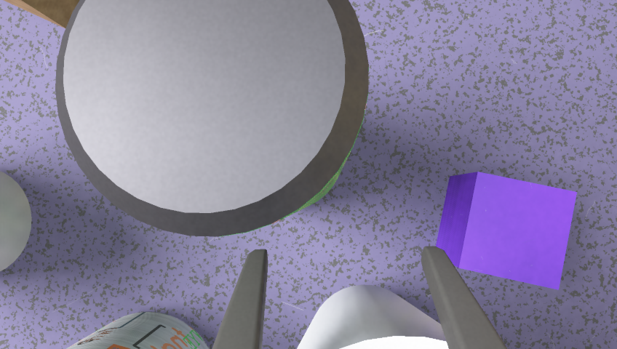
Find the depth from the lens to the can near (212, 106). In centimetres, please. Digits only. 6.5
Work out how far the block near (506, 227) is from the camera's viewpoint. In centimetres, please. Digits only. 15.6
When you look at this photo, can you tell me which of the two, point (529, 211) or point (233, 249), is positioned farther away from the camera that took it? point (233, 249)
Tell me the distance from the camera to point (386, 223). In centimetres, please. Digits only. 19.5
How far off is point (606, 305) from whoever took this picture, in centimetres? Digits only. 18.8
